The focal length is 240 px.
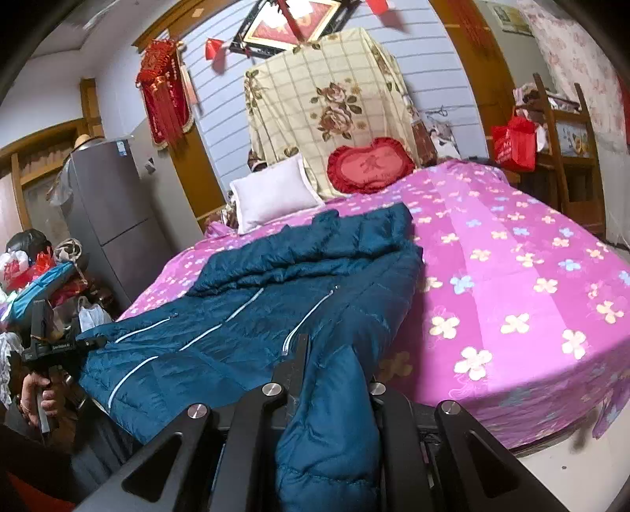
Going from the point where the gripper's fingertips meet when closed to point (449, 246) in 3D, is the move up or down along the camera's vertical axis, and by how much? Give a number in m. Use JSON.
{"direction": "up", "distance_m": 0.097}

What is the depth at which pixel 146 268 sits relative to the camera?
1.400m

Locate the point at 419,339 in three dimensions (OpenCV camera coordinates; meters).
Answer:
(0.116, 0.067, 0.250)

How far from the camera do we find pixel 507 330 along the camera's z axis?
0.667 feet

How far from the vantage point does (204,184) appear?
154.4cm

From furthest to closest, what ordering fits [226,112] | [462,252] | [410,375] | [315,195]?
[226,112] > [315,195] > [462,252] > [410,375]

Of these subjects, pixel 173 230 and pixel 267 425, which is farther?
pixel 173 230

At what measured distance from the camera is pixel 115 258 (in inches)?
44.79

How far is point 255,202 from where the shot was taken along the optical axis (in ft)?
3.694

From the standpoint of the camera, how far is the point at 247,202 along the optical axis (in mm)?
1148

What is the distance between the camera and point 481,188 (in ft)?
2.027

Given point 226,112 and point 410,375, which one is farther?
point 226,112

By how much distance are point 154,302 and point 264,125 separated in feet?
3.508

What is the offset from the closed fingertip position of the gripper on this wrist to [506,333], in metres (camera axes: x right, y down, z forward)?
(0.206, 0.022, 0.071)

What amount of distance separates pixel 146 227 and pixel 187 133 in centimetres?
74.7

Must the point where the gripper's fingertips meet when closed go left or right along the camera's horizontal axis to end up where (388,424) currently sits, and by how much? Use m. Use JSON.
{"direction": "right", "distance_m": 0.021}

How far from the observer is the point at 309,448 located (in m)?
0.061

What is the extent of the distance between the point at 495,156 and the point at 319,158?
106.6 centimetres

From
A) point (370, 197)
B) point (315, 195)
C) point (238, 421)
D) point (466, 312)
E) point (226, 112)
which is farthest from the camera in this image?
point (226, 112)

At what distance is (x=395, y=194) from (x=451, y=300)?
67.8 cm

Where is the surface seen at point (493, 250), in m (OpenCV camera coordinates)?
(0.304, -0.050, 0.336)

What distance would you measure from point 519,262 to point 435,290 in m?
0.161

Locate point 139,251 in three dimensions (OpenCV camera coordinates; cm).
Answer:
(-122.3, -19.4, 134.8)

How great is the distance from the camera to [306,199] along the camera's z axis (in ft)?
3.619

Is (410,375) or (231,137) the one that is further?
(231,137)

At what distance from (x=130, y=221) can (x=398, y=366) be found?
70.24 inches

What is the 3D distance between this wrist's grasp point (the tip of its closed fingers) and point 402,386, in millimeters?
131
